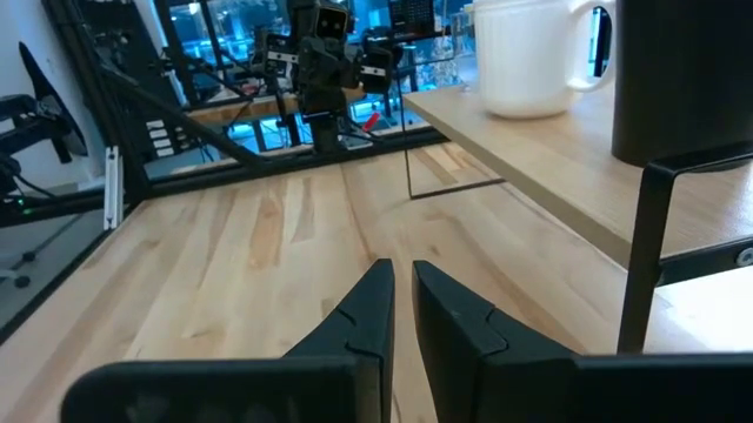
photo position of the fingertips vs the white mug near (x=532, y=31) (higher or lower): lower
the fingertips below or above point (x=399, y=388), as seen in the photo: above
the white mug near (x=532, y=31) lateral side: right
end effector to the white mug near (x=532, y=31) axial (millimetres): 190
